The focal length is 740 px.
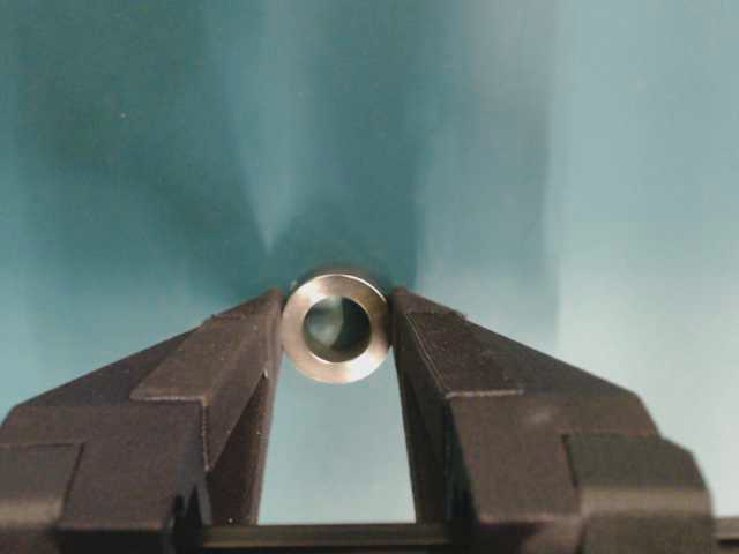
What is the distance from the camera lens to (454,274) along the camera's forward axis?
0.171 meters

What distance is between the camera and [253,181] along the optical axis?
0.165 m

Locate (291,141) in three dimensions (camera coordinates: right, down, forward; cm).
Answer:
(-1.4, -2.9, 16.3)

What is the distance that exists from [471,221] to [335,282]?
0.034m

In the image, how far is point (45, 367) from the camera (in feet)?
0.568

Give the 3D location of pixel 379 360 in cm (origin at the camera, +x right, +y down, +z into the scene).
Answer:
(0.5, 2.0, 16.6)

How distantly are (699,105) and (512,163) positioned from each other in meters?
0.044

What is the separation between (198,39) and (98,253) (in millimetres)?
53

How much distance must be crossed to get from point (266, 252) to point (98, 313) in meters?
0.042

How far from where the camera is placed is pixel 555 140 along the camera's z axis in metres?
0.165

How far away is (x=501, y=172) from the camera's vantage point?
0.166 m

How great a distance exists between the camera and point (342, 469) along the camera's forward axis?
7.12 inches

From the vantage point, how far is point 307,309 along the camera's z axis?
0.567 ft

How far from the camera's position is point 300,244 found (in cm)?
16.8

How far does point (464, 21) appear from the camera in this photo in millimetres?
159

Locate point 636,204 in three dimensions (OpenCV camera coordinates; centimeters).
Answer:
(6.5, -1.6, 16.8)

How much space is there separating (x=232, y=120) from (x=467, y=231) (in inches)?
2.30

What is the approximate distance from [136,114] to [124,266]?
3.4 centimetres
